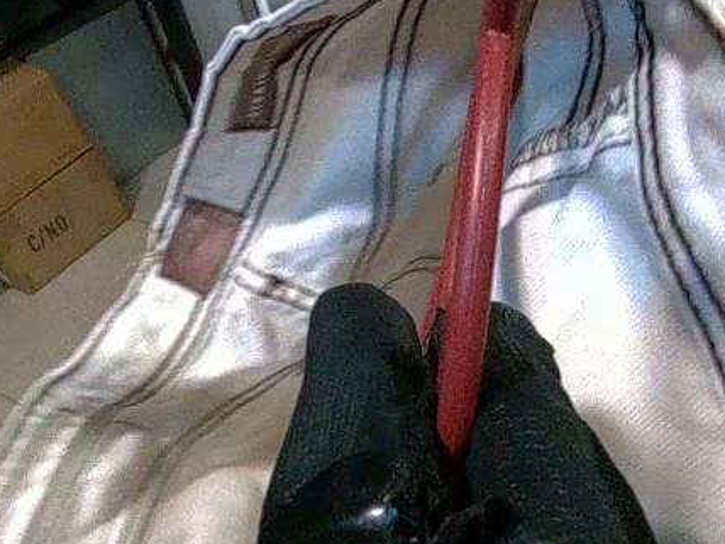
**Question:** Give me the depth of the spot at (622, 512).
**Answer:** ~2.4 inches

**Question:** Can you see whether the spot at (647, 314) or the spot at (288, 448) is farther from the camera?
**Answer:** The spot at (647, 314)

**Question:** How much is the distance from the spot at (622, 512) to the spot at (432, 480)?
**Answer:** ~0.7 inches

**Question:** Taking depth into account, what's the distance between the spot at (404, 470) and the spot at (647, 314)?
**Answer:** ~2.8 inches

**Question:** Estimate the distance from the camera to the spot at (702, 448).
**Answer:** ~4.1 inches

